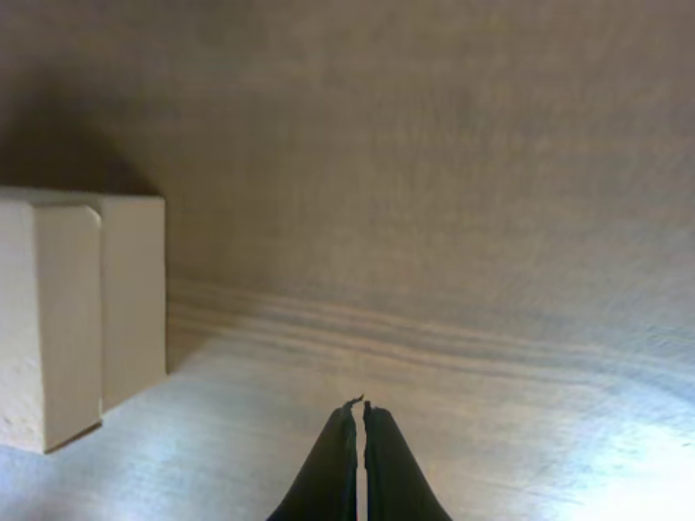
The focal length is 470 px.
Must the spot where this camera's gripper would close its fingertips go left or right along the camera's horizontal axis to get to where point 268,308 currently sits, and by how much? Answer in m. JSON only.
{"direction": "left", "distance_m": 0.056}

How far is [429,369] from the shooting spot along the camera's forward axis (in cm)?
29.3

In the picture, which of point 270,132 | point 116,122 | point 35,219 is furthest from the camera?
point 116,122

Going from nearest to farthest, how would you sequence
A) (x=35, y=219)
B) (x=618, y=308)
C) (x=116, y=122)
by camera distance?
1. (x=35, y=219)
2. (x=618, y=308)
3. (x=116, y=122)

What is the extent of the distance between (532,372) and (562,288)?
0.053 metres

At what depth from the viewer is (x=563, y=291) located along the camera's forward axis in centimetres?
26.3

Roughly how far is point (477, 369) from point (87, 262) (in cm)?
23.4

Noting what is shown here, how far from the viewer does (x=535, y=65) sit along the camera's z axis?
0.827 feet

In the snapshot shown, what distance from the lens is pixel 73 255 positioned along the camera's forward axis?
0.257m

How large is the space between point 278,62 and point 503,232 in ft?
0.567

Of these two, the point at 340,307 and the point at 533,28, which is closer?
the point at 533,28

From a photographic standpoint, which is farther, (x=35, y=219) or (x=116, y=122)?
(x=116, y=122)

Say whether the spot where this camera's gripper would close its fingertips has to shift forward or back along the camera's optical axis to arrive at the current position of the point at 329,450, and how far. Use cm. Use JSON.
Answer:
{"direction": "back", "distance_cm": 2.2}

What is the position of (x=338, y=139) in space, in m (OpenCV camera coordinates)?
(-0.006, -0.075, 0.290)

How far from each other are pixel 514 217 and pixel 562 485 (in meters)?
0.165

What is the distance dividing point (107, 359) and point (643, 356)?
315mm

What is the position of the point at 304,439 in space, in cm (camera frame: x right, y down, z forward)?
(-2.9, 12.4, 32.6)

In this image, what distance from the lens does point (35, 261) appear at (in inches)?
9.41

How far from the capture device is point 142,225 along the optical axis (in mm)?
311

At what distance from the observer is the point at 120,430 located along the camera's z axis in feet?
1.228

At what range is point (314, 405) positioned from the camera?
32.0 centimetres

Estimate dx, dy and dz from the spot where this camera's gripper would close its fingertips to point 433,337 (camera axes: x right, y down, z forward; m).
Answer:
(0.050, 0.013, 0.195)

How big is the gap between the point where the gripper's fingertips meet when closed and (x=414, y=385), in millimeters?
211

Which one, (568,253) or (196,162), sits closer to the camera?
(568,253)

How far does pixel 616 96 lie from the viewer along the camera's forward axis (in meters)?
0.242

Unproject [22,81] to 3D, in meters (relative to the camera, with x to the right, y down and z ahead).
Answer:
(-0.242, -0.133, 0.355)

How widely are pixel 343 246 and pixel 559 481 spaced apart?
0.194m
